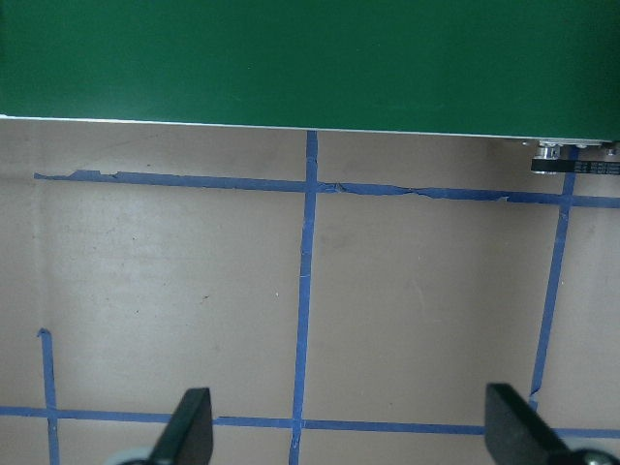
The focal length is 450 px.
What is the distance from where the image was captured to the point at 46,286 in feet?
1.397

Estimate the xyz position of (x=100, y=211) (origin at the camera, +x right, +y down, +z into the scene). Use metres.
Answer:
(-0.195, -0.019, 0.414)

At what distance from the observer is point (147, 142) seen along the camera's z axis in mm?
403

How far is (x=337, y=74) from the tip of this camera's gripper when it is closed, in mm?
238

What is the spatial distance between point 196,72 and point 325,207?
0.163 metres

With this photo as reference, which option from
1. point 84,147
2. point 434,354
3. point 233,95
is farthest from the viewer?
point 434,354

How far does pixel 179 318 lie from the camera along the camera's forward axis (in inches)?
17.09

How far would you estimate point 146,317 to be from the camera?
1.421 feet

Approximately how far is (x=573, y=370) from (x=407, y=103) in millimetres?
326

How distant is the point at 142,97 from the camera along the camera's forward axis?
1.066 ft

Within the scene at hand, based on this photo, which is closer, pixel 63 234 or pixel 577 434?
pixel 63 234

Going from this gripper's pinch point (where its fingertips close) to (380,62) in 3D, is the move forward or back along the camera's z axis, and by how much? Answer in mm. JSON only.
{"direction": "forward", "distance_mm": 164}

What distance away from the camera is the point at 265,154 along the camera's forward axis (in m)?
0.407

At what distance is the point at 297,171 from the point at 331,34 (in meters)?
0.127

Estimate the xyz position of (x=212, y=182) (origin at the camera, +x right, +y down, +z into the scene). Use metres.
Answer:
(-0.091, -0.046, 0.411)

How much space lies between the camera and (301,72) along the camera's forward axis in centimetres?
32.4

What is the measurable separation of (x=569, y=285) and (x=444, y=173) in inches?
6.55

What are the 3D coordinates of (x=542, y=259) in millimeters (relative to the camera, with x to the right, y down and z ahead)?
(219, 25, 429)

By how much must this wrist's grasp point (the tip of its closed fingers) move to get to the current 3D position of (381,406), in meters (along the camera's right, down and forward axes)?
(0.058, 0.118, 0.295)

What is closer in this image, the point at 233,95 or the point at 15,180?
the point at 233,95

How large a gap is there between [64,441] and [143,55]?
1.272 feet

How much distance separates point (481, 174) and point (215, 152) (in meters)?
0.243

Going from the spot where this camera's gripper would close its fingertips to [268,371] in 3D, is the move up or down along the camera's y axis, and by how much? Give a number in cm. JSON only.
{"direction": "down", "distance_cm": 8.0}

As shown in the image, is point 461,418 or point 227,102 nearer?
point 227,102

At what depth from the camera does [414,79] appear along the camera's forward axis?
1.070 feet

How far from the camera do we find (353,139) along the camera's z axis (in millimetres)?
406

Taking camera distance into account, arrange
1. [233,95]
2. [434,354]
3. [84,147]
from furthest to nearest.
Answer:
[434,354]
[84,147]
[233,95]
